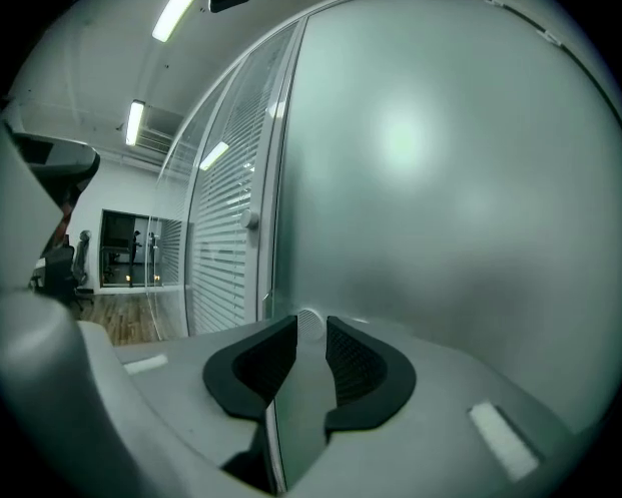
Question: Hey, which is nearer the camera, the point at (425, 150) or the point at (334, 157)?
a. the point at (334, 157)
b. the point at (425, 150)
Answer: b

Question: How far are the point at (372, 285) and the point at (314, 167) from each other?
a. 9.9 cm
b. 16.4 cm
c. 27.0 cm
Answer: b

Question: Along the viewing direction, how far away is the point at (314, 167)?
a. 6.0 cm
b. 12.9 cm
c. 8.8 cm
d. 19.0 cm
Answer: d

